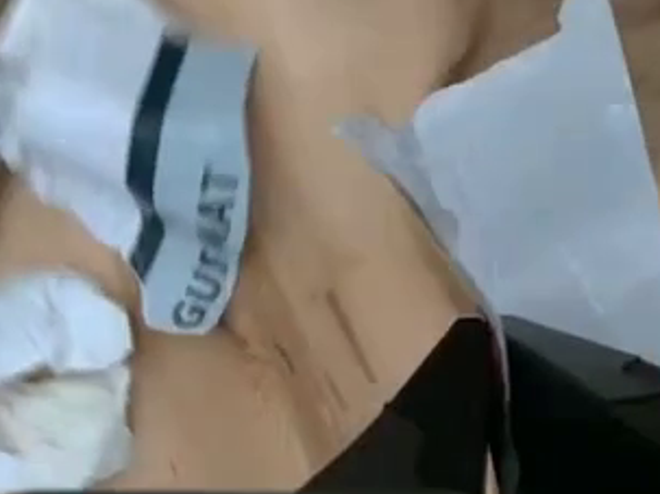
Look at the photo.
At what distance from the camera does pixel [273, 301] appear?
~0.25 metres.

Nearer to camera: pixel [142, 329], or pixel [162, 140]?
Pixel [162, 140].

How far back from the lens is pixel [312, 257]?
~0.24 metres.

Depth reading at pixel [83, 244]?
~0.25 metres.

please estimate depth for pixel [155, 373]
~0.26 metres.

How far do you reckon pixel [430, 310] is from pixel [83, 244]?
~0.12 metres.

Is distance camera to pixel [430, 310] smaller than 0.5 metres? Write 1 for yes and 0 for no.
1

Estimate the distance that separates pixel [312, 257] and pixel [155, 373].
~0.07 metres.

